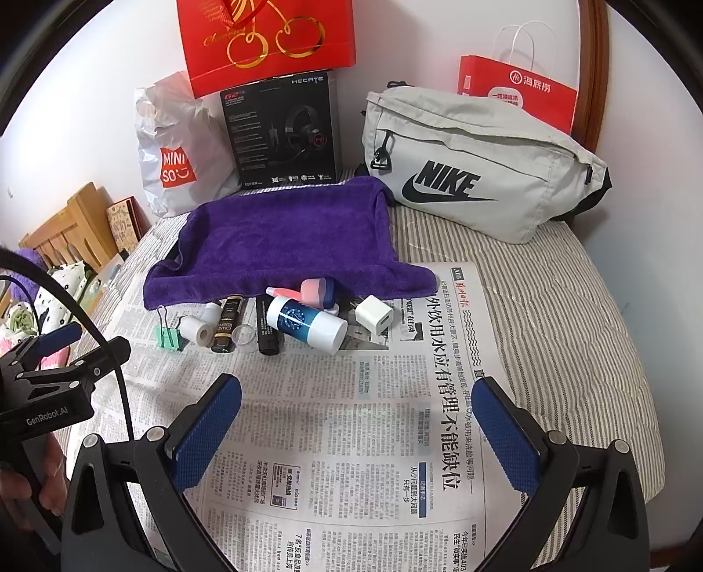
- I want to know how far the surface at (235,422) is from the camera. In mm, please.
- 212mm
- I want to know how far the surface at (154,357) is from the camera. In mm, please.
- 261mm
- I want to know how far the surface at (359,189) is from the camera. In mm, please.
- 416mm
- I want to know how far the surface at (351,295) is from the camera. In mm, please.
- 303mm
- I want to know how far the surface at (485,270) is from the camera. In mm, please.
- 329mm
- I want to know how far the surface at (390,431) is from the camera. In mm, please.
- 205mm
